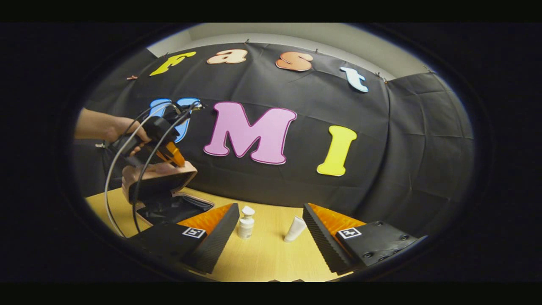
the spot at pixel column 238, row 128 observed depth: 52.9 cm
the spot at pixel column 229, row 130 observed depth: 52.8 cm
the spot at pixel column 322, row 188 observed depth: 64.3 cm
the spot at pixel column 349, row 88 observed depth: 49.1 cm
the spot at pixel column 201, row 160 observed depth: 57.3 cm
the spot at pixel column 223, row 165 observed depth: 58.8 cm
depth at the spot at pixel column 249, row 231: 35.3 cm
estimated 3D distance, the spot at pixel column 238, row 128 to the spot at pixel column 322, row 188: 54.4 cm
